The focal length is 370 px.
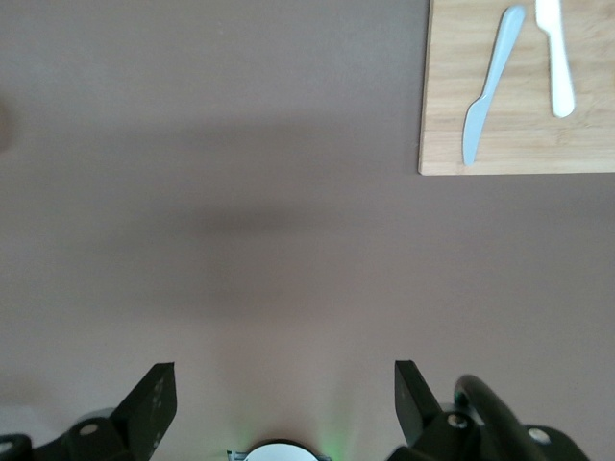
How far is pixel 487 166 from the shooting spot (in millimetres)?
469

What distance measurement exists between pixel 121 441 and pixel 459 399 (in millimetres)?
100

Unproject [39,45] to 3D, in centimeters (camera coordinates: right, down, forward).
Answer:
(-32.4, -22.4, 44.3)

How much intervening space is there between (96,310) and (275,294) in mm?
287

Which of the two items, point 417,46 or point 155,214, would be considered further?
point 155,214

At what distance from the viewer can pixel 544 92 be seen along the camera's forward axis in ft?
1.430

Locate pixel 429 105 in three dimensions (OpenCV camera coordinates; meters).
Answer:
(0.143, -0.153, 0.445)

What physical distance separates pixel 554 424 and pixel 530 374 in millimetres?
125

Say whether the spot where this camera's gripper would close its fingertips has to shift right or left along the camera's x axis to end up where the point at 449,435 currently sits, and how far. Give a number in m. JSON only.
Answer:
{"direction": "right", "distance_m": 0.048}

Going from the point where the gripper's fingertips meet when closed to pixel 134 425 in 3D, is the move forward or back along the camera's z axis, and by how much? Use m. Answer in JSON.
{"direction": "back", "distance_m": 0.049}

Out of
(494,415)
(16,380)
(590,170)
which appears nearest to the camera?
(494,415)

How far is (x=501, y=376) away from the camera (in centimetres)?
60.0

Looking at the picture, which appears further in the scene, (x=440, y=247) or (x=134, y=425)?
(x=440, y=247)

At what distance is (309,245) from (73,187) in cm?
33.5

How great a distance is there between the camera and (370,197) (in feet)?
1.631

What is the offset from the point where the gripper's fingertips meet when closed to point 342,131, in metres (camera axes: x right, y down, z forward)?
(0.052, -0.187, 0.304)

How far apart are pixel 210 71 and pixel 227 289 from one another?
0.302m

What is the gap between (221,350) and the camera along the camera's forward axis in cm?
60.1

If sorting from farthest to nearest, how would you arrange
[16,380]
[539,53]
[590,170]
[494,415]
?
[16,380] → [590,170] → [539,53] → [494,415]

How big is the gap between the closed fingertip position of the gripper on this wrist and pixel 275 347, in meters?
0.450

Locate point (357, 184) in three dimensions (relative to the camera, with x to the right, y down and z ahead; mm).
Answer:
(64, -62, 492)

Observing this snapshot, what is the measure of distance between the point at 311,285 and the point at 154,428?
1.396 ft

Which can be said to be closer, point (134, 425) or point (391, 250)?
point (134, 425)

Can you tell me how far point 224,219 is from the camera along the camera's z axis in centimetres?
51.7

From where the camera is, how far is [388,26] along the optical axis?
0.423 metres

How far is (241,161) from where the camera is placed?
48.7cm

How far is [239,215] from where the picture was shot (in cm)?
51.4
